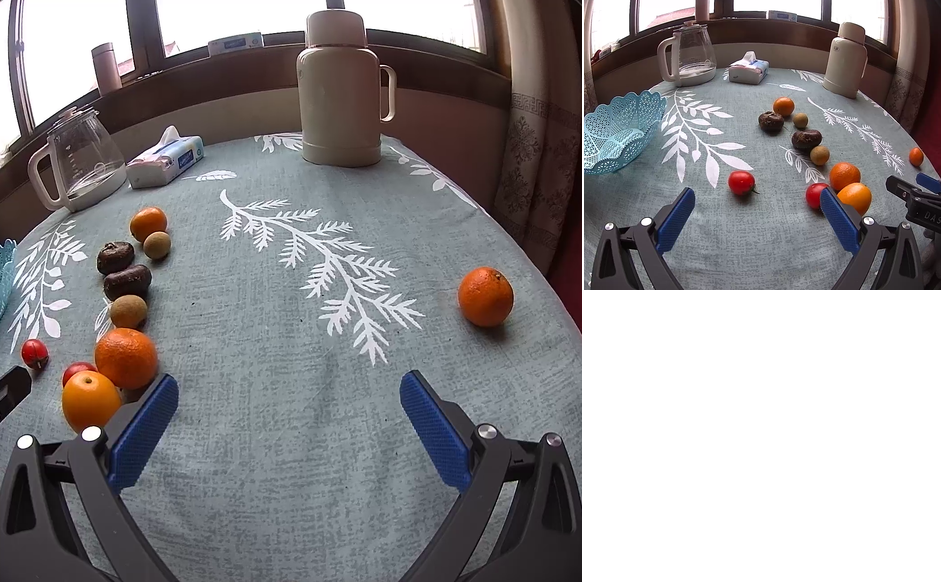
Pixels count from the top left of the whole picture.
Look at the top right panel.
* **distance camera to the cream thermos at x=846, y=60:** 14.0 inches
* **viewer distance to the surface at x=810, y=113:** 12.0 inches
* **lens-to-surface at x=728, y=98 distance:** 12.5 inches
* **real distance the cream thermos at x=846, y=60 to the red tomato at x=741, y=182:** 17.5 inches
